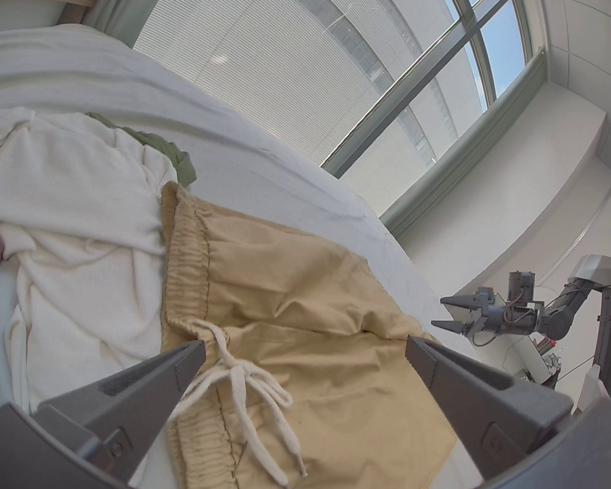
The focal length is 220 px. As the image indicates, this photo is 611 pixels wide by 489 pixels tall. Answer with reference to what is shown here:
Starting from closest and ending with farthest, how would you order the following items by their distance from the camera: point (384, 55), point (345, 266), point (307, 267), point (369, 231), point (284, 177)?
point (307, 267)
point (345, 266)
point (284, 177)
point (369, 231)
point (384, 55)

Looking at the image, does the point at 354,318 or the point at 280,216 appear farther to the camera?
the point at 280,216

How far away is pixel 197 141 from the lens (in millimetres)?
358

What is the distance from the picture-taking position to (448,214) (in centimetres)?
179.4

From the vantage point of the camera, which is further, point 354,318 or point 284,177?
point 284,177

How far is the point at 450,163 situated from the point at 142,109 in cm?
202.5

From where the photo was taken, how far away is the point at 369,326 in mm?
278

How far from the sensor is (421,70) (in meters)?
1.048

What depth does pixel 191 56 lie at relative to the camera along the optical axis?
0.716 meters

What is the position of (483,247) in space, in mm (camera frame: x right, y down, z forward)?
(1558, 41, 1573)

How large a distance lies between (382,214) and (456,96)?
117.2 centimetres

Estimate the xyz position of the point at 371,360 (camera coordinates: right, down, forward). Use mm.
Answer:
(84, 148, 250)

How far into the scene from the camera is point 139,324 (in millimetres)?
102

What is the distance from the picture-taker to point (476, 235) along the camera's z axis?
161.6cm

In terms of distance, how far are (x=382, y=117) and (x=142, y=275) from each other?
151.0cm

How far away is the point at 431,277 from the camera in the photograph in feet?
5.957

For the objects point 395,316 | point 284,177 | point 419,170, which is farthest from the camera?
point 419,170

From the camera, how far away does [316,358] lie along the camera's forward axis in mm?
197

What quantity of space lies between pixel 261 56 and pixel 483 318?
131.4 centimetres

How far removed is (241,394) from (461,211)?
2.227 meters

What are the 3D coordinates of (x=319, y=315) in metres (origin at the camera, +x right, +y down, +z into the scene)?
(0.014, 0.070, 0.208)

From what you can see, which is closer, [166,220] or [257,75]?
[166,220]

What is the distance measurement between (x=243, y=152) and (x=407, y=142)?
143.3 centimetres
